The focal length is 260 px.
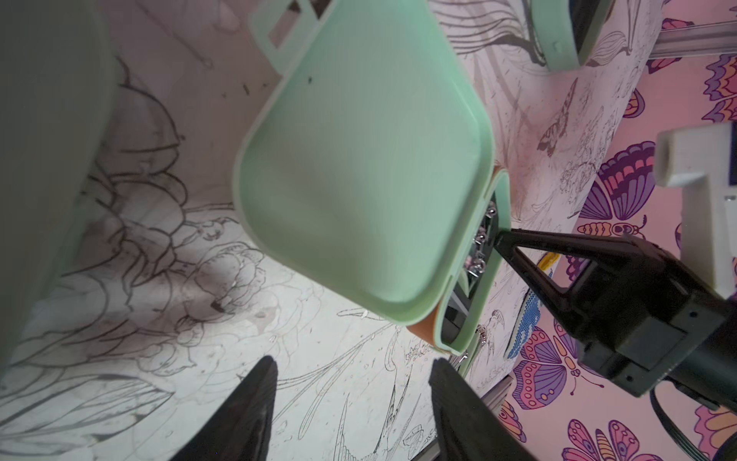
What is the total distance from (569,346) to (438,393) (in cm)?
67.4

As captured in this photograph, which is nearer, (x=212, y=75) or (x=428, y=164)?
(x=212, y=75)

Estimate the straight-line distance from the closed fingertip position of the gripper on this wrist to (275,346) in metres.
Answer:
0.050

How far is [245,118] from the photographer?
0.087 meters

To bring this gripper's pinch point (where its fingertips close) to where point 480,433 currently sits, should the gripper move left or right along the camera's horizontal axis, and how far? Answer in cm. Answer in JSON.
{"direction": "right", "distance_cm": 2.9}

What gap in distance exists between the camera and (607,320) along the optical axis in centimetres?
16.3

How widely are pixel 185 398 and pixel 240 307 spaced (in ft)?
0.130

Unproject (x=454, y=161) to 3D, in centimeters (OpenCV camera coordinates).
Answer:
(5.6, -3.5, 14.7)

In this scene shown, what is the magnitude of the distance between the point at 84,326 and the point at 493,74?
0.233m

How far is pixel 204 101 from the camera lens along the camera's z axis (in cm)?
7.8

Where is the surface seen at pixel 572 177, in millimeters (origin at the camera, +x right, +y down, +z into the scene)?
(336, -72, 399)

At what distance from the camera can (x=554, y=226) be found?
42.6 centimetres

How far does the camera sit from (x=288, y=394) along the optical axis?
14.2 centimetres

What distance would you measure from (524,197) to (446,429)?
273mm

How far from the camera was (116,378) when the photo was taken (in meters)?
0.087

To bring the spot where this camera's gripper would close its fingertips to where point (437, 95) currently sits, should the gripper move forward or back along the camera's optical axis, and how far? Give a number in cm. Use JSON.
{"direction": "forward", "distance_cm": 3.3}

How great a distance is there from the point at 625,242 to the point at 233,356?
246 mm

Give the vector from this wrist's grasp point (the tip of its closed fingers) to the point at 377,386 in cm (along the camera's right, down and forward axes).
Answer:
(1.7, 6.8, 11.0)

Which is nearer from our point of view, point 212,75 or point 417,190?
point 212,75

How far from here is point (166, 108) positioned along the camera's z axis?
74 mm

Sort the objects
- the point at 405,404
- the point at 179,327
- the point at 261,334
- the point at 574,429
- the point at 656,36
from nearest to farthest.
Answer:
the point at 179,327 < the point at 261,334 < the point at 405,404 < the point at 656,36 < the point at 574,429

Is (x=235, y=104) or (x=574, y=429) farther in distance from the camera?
(x=574, y=429)

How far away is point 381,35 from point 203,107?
68mm

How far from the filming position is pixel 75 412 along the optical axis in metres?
0.083

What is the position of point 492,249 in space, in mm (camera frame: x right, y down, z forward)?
(115, 18, 217)

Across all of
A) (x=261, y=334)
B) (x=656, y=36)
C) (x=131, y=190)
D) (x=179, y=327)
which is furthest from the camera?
(x=656, y=36)

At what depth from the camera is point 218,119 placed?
8.2cm
